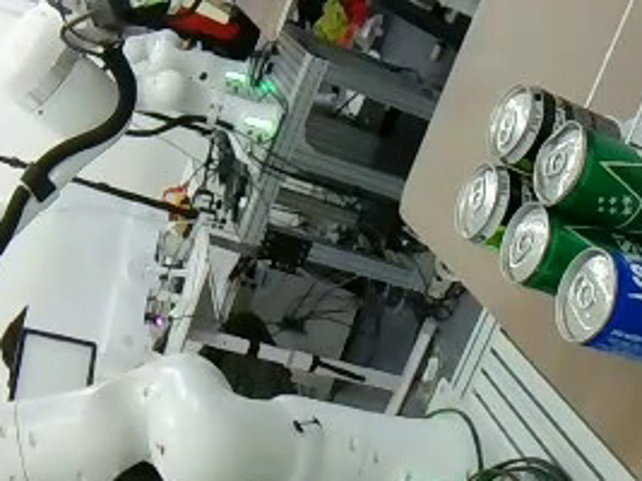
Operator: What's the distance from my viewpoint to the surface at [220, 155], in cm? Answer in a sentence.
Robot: From where the picture was taken, the surface at [220, 155] is about 293.0 cm away.
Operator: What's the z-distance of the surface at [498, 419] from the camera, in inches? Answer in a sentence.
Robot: The z-distance from the camera to the surface at [498, 419] is 39.8 in.
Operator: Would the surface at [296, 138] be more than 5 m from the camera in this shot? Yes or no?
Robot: No.
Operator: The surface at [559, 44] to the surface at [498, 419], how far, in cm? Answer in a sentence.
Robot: A straight line from the surface at [559, 44] to the surface at [498, 419] would be 44.7 cm long.
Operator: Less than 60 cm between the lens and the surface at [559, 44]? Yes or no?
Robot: No.
